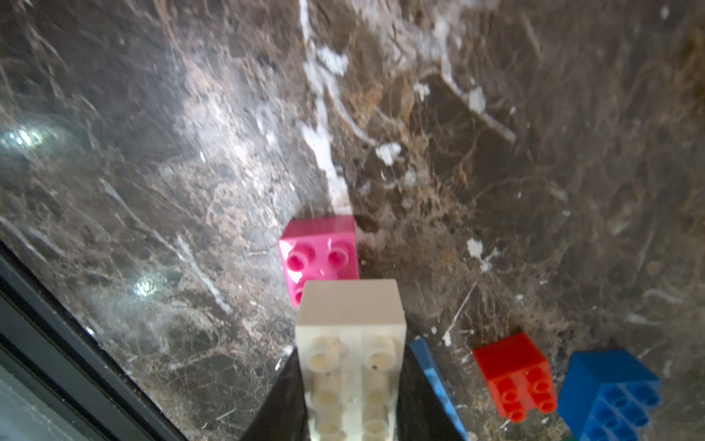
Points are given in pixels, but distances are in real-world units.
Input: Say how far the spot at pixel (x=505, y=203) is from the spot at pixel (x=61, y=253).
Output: Approximately 21.9 centimeters
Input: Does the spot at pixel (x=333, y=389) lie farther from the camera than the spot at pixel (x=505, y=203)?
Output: No
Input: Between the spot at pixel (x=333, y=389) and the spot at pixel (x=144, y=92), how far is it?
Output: Approximately 12.5 centimeters
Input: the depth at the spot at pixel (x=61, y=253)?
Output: Approximately 12.3 centimeters
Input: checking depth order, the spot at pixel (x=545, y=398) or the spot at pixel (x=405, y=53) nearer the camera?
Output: The spot at pixel (x=405, y=53)
